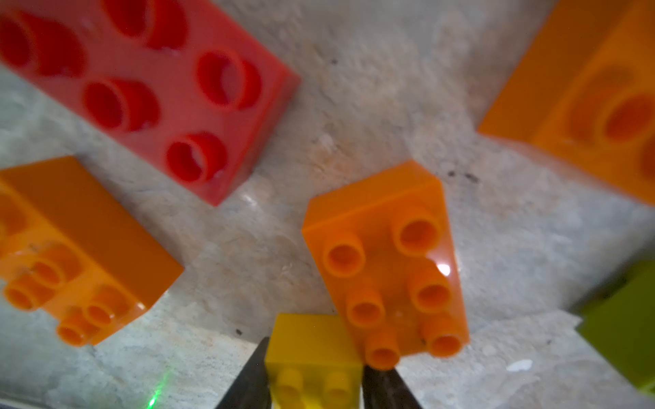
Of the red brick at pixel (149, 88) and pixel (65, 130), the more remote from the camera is pixel (65, 130).
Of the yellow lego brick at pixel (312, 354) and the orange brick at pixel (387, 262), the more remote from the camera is the yellow lego brick.
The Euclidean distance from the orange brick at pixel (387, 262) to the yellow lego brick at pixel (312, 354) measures 4.1 cm.
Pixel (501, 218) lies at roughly 6.5 cm from the camera.
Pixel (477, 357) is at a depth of 8.8 cm.
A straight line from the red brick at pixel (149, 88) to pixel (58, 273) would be 5.7 cm long.
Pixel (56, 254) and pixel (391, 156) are 9.0 cm apart.
